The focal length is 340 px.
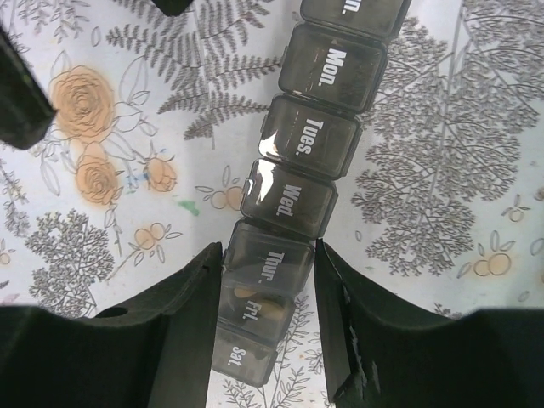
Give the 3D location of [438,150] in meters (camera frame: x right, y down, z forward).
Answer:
(0.076, -0.026, 0.152)

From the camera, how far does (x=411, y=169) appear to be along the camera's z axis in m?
0.16

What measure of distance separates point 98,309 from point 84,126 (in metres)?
0.11

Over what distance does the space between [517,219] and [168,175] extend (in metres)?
0.17

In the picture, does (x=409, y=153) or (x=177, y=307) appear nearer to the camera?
(x=177, y=307)

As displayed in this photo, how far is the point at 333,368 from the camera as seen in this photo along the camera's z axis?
104 millimetres

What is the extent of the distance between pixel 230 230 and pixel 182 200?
31mm

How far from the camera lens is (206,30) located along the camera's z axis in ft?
0.52

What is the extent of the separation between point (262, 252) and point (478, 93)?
4.61 inches

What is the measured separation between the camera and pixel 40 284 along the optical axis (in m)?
0.21

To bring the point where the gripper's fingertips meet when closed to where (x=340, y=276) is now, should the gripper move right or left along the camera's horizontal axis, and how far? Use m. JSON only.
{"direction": "right", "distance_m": 0.022}

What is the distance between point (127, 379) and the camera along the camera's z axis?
2.27 inches

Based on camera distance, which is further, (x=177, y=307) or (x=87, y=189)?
(x=87, y=189)

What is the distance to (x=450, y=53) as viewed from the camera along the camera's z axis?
143mm

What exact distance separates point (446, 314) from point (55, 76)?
0.791 feet

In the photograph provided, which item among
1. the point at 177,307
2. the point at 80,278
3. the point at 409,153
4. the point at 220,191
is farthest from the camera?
the point at 80,278

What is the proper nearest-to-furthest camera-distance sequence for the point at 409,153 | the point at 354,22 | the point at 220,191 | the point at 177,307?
the point at 177,307 < the point at 354,22 < the point at 409,153 < the point at 220,191

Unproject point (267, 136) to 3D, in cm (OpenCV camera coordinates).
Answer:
(-0.2, -3.0, 14.2)

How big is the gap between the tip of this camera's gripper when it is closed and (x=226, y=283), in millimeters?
26

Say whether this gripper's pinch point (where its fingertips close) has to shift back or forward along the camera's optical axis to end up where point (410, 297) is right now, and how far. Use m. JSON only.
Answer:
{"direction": "forward", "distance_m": 0.020}

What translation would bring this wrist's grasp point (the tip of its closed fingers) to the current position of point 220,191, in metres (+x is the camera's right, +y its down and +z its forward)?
(-0.026, -0.028, 0.026)

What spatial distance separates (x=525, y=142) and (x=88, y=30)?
0.22m

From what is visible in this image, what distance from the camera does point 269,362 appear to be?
0.17 m

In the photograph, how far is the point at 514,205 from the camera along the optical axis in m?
0.15

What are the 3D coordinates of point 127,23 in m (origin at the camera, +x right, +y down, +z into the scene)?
(-0.072, -0.092, 0.165)

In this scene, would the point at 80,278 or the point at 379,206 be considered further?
the point at 80,278

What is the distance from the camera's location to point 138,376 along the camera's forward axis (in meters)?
0.06
